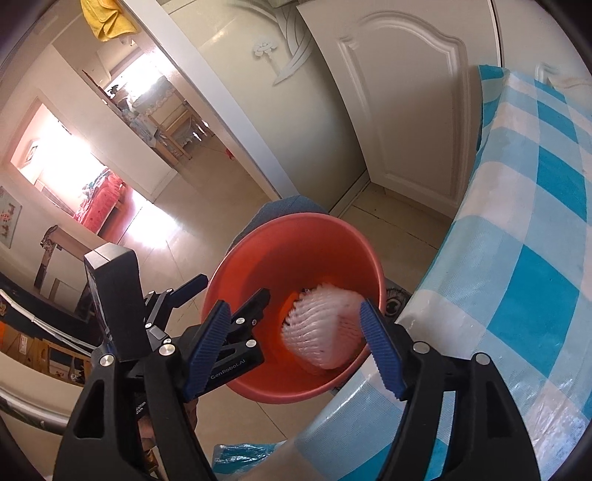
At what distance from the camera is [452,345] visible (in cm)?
8.2

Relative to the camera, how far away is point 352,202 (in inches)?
34.42

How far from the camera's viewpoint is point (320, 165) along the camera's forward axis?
0.707 m

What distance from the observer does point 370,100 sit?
445mm

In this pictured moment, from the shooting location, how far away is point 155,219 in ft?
5.878

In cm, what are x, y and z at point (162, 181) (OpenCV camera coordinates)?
(-142.3, -67.1, 202.6)

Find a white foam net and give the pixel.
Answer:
(322, 326)

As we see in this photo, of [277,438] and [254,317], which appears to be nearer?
[254,317]

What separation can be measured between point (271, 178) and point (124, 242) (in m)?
2.346

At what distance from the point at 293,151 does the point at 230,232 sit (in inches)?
26.76

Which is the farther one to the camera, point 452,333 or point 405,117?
point 405,117

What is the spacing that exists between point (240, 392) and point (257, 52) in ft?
2.082

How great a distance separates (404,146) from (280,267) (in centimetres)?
44.1

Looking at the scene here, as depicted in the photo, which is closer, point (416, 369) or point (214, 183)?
point (416, 369)

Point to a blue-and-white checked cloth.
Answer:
(537, 222)

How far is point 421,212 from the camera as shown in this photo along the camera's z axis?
724 millimetres

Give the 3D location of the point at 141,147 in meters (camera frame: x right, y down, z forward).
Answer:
(-1.523, -0.949, 1.683)

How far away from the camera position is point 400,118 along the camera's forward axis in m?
0.430

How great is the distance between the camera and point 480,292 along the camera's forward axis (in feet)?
0.282
